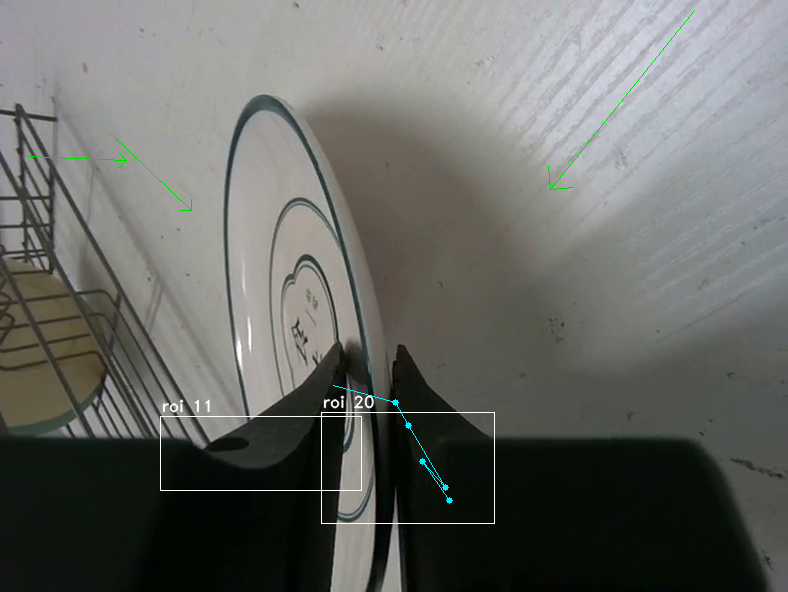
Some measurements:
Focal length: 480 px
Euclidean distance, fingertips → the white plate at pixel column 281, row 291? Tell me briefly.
Roughly 6.7 centimetres.
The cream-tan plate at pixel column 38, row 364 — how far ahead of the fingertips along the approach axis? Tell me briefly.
10.5 centimetres along the approach axis.
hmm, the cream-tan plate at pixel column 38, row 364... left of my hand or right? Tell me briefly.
Left for the cream-tan plate at pixel column 38, row 364.
